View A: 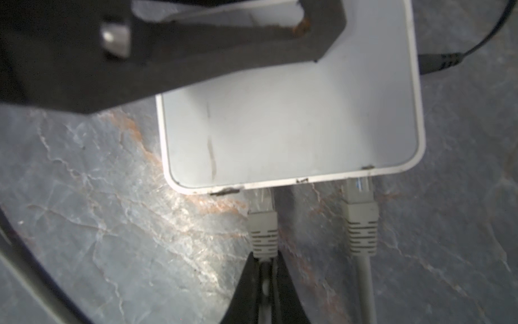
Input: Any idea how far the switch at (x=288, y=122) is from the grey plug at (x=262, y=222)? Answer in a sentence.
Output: The direct distance between the switch at (x=288, y=122) and the grey plug at (x=262, y=222) works out to 4.2 cm.
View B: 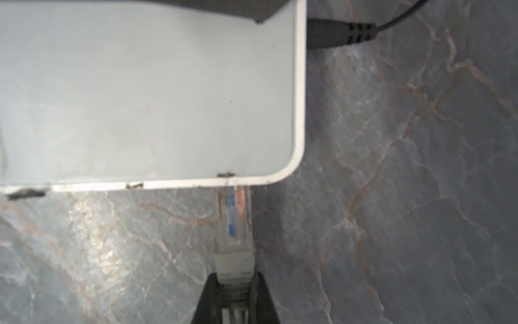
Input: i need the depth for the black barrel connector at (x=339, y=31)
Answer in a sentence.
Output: The black barrel connector at (x=339, y=31) is at a depth of 7.9 cm.
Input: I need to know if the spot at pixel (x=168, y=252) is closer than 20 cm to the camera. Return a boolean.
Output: True
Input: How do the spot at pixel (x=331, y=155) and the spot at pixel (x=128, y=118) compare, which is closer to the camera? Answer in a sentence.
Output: When the spot at pixel (x=331, y=155) and the spot at pixel (x=128, y=118) are compared by distance to the camera, the closer is the spot at pixel (x=128, y=118).
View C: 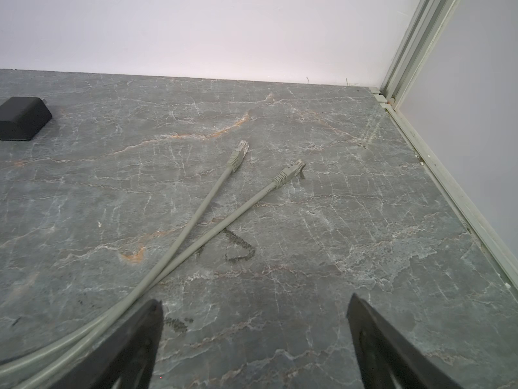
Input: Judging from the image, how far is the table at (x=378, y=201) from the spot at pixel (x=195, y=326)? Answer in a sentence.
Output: The real-world distance between the table at (x=378, y=201) and the spot at pixel (x=195, y=326) is approximately 20.2 cm.
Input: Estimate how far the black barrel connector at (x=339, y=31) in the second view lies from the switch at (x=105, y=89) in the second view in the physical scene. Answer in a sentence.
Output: The distance of the switch at (x=105, y=89) in the second view from the black barrel connector at (x=339, y=31) in the second view is about 6.9 cm.
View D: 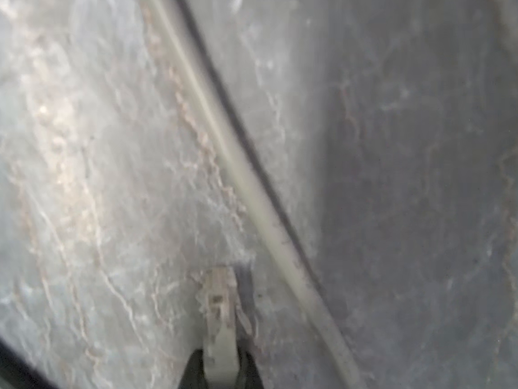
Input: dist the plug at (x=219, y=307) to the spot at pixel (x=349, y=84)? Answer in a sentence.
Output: From the plug at (x=219, y=307) to the spot at pixel (x=349, y=84) it is 6.0 cm.
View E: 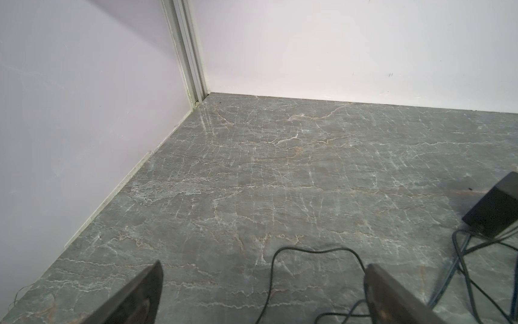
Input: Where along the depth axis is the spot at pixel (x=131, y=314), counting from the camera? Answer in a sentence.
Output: The distance between the lens and the spot at pixel (x=131, y=314) is 6.7 cm.
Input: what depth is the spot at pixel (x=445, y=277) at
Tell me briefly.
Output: The spot at pixel (x=445, y=277) sits 17.6 cm from the camera.
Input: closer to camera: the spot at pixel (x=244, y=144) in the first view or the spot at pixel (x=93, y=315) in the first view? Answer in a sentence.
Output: Checking the spot at pixel (x=244, y=144) in the first view against the spot at pixel (x=93, y=315) in the first view, the one with less depth is the spot at pixel (x=244, y=144) in the first view.
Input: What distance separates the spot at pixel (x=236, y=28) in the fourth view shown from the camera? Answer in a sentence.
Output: The range from the camera to the spot at pixel (x=236, y=28) in the fourth view shown is 6.5 cm.
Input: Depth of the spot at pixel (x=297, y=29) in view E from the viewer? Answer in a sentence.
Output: The z-distance from the camera to the spot at pixel (x=297, y=29) in view E is 37.2 cm.
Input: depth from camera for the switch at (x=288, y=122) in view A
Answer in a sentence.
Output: The switch at (x=288, y=122) in view A sits 7.6 cm from the camera.
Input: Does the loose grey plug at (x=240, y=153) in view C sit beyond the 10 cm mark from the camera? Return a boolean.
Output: True
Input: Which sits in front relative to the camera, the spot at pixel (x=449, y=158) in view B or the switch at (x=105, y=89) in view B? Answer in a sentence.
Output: Checking the spot at pixel (x=449, y=158) in view B against the switch at (x=105, y=89) in view B, the one with less depth is the switch at (x=105, y=89) in view B.
